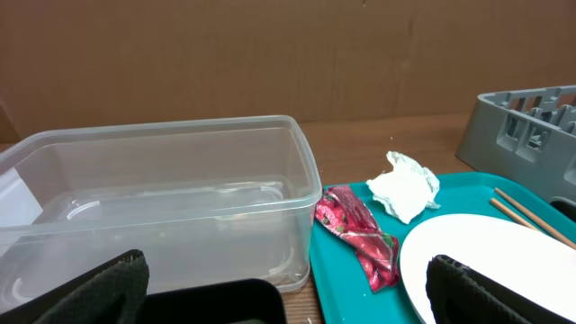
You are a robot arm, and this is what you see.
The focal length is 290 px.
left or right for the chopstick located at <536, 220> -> right
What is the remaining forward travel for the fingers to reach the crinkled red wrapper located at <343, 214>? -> 206 mm
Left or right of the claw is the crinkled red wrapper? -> right
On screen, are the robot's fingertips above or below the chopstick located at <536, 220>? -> below
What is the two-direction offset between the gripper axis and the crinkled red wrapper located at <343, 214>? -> right: 63 mm, down: 130 mm
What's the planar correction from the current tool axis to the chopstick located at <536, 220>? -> right: 293 mm, down: 139 mm
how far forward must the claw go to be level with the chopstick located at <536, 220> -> 207 mm
